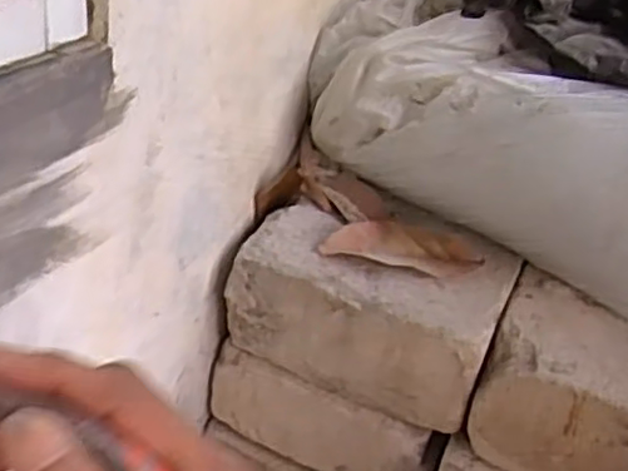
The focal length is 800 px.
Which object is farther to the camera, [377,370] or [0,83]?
[377,370]

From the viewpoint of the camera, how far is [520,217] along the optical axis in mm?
591

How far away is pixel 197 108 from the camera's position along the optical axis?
20.72 inches

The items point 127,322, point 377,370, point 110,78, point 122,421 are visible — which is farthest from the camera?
point 377,370

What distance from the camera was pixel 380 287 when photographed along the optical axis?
582 mm

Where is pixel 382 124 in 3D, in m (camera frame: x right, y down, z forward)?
(0.054, -0.086, 0.621)

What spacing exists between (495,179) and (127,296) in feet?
0.901

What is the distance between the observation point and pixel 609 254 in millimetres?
562

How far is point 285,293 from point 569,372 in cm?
21.0

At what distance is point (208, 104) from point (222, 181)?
68 mm

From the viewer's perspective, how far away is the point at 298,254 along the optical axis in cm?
60.6

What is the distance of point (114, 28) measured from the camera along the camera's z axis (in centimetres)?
41.3

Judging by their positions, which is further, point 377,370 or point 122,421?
point 377,370

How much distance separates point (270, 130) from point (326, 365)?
0.189 meters

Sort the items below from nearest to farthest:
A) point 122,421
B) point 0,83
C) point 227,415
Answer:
1. point 122,421
2. point 0,83
3. point 227,415

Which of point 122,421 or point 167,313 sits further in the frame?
point 167,313

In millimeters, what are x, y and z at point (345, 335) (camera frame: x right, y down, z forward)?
(23, 74, 590)

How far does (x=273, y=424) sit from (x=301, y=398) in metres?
0.047

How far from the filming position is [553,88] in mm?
616

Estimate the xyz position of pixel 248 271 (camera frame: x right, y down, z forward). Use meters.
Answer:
(-0.049, 0.027, 0.601)

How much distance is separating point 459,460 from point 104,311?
28.7 cm

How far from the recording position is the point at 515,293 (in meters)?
0.605

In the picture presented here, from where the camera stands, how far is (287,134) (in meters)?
0.673
